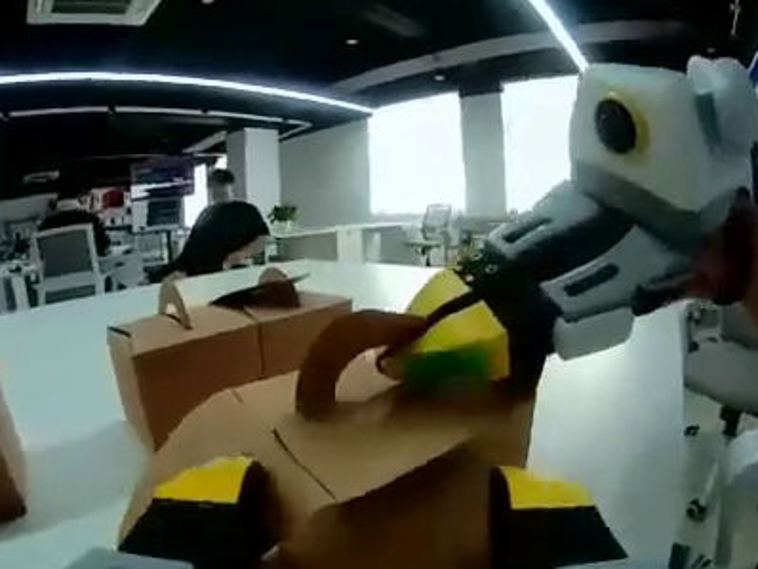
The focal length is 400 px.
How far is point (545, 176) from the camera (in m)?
4.014
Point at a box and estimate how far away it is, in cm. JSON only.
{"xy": [379, 470], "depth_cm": 11.0}
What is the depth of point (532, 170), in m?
4.100
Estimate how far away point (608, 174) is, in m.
0.145
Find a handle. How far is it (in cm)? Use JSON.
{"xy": [362, 330], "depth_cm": 14.4}
